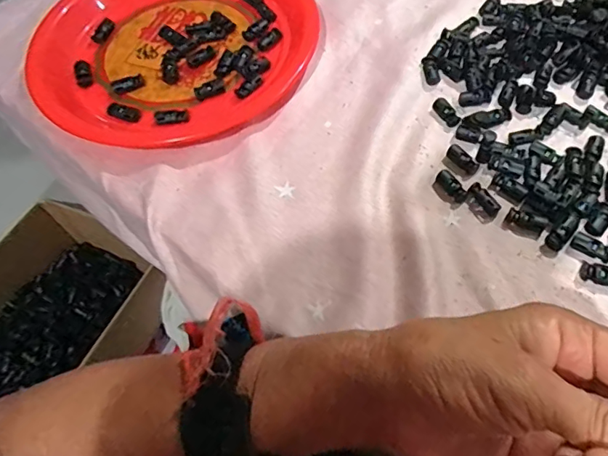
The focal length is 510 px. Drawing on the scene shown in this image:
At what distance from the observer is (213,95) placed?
1.458ft

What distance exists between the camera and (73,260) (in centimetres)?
85.8

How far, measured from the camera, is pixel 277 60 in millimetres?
457

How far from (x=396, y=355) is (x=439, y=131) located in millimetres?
245

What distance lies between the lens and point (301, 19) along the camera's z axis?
1.481 ft

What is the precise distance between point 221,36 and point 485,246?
1.018 feet

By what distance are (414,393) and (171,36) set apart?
1.315 feet

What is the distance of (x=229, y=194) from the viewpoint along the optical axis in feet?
1.315

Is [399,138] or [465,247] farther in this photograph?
[399,138]

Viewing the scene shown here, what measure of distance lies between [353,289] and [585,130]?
23.7 centimetres

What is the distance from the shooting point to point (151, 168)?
408mm

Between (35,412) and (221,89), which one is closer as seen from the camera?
(35,412)

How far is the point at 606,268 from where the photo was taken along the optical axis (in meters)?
0.339

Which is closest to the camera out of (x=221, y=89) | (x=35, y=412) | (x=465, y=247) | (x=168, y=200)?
(x=35, y=412)

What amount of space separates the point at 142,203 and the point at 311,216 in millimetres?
130

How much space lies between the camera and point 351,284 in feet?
1.164

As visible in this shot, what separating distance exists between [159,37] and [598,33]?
411 millimetres

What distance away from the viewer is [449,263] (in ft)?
1.156

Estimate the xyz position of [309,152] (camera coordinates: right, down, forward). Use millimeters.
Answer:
(5, -63, 413)

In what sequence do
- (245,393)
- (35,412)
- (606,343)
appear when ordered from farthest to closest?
(35,412), (245,393), (606,343)

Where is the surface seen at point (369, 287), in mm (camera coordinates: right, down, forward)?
(46, 39, 352)

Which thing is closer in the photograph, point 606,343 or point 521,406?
point 521,406

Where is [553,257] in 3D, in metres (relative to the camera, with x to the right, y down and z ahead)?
(0.178, 0.021, 0.350)
